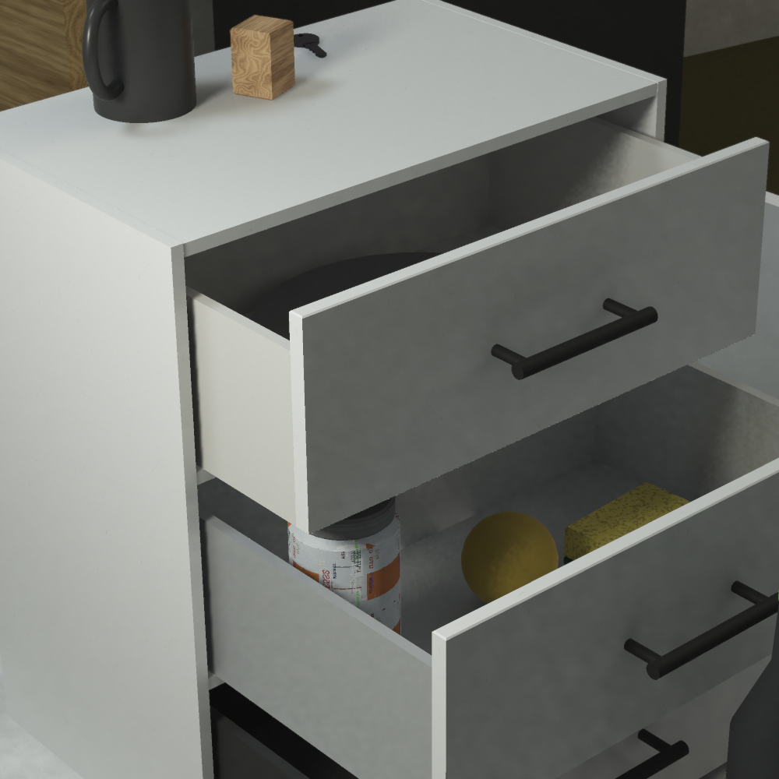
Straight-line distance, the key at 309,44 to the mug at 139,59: nineteen centimetres.
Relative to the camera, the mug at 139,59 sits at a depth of one hundred forty-nine centimetres.
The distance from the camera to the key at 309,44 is one hundred sixty-four centimetres.
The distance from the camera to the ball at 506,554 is one hundred fifty-one centimetres.
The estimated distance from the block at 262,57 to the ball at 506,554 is thirty-eight centimetres.
